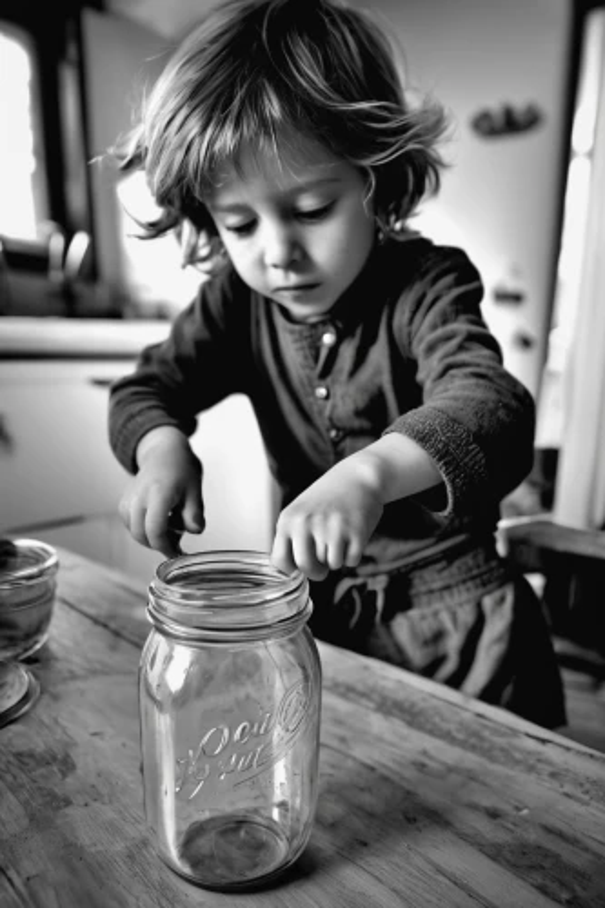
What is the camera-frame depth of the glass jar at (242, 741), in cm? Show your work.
Edges: (225, 551), (225, 889)
True size across the view ≈ 17.0 cm
Apparent size = 889 − 551 = 338 px
Focal length ≈ 680 px
Distance = focal length × true size / apparent size = 680 × 17.0 / 338 = 34.2 cm
